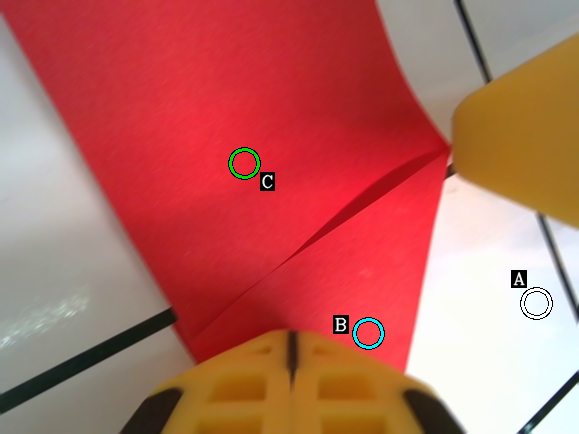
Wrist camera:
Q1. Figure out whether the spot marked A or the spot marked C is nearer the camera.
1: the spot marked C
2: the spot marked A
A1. 1

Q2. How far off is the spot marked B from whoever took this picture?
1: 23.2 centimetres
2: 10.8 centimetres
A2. 2

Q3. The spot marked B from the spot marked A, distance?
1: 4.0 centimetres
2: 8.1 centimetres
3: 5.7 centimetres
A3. 2

